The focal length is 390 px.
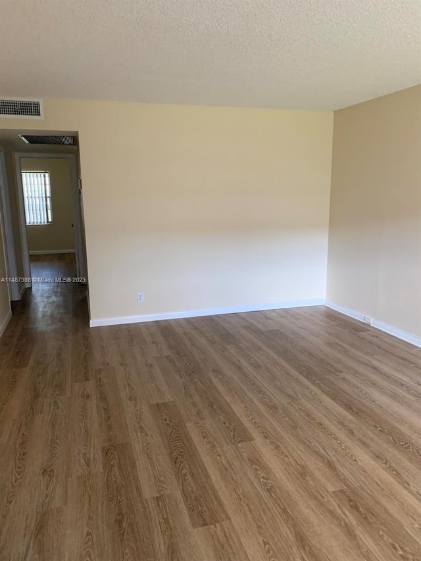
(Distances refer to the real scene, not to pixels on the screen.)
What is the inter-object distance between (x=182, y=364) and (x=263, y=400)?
2.94 feet

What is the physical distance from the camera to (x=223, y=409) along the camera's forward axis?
2.74 metres

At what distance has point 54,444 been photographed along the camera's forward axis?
2340 millimetres

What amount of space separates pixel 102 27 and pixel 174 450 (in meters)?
2.53

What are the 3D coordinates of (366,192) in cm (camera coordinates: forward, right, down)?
(441, 177, -100)

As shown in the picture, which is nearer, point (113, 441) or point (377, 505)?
point (377, 505)

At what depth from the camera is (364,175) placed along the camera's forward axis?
174 inches

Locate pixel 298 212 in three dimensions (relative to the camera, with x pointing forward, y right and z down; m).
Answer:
(5.00, 1.14, -0.88)

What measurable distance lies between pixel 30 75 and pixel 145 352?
2.57 meters

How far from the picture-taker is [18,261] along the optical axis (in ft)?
20.1

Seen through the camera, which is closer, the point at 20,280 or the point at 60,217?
the point at 20,280

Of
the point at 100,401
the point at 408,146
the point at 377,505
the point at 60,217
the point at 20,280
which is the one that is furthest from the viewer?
the point at 60,217

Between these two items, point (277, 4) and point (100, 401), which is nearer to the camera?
point (277, 4)

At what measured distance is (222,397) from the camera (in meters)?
2.90

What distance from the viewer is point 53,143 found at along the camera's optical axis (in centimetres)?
513

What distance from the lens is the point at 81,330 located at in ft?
14.4

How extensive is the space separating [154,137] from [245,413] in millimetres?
3087

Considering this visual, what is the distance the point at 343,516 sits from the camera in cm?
181

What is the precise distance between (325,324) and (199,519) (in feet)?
10.3

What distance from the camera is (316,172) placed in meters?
4.95

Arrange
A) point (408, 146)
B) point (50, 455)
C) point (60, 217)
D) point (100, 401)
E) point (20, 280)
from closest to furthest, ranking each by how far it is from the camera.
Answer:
1. point (50, 455)
2. point (100, 401)
3. point (408, 146)
4. point (20, 280)
5. point (60, 217)

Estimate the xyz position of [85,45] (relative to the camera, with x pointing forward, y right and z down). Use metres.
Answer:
(2.56, -0.82, -1.54)

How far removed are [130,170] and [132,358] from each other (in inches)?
81.3
